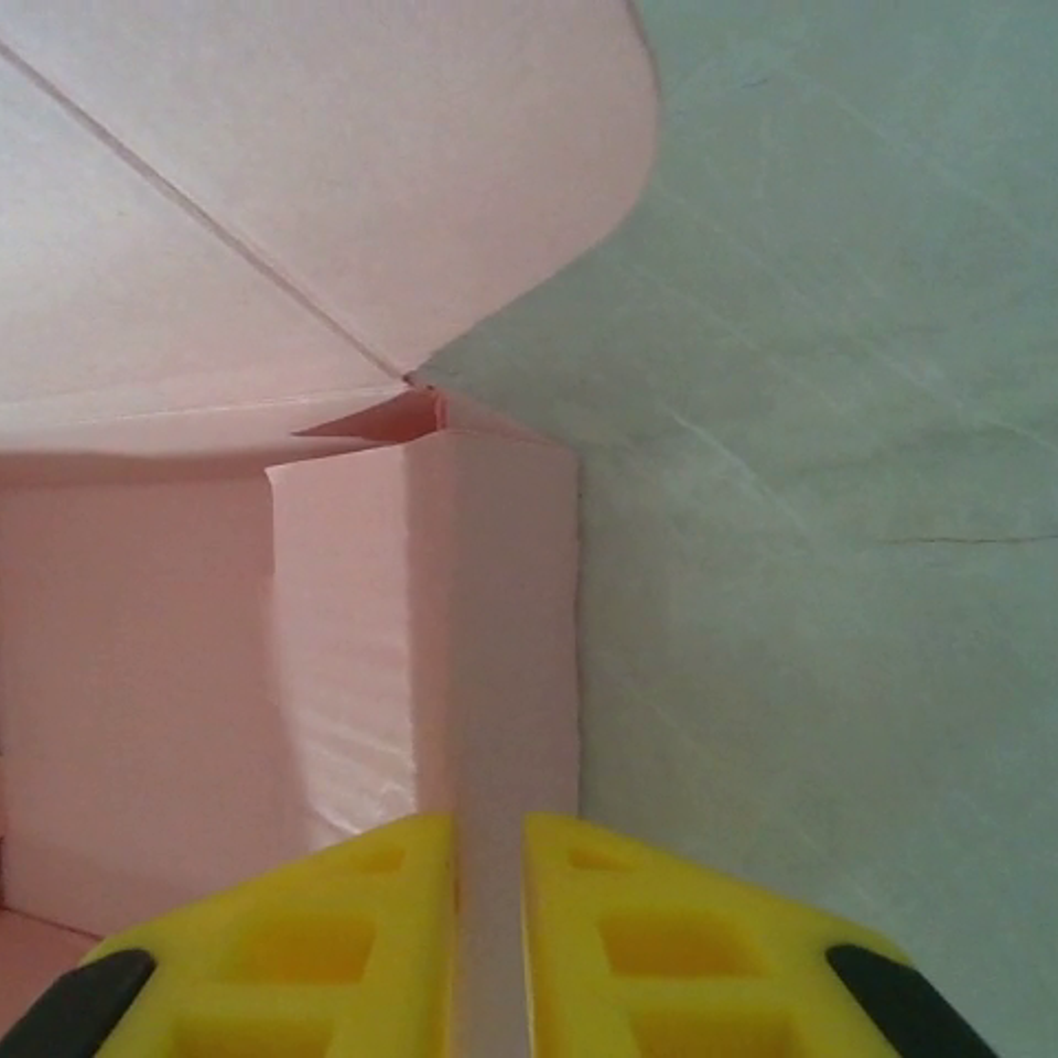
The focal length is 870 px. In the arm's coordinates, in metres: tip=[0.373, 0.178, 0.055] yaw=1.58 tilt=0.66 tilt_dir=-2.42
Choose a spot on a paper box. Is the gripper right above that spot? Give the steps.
Paper box: pixel (168, 596)
Where the gripper would land: (614, 770)
Offset right in the image ≈ -0.090 m
Offset up in the image ≈ 0.025 m
Image right, in the arm's axes = (cos(yaw), sin(yaw)) = (cos(1.58), sin(1.58)) = (-0.009, 1.000)
Image up, in the arm's axes = (-sin(yaw), cos(yaw)) = (-1.000, -0.009)
Move = offset right * image right + offset up * image up = -0.090 * (-0.009, 1.000) + 0.025 * (-1.000, -0.009) = (-0.024, -0.090) m
Target = tip + move = (0.373, 0.178) + (-0.024, -0.090) = (0.349, 0.088) m
Length of the move = sqrt((-0.024)^2 + (-0.090)^2) = 0.093 m
Lined up (within 0.02 m)? 0.093 >= 0.02, so no
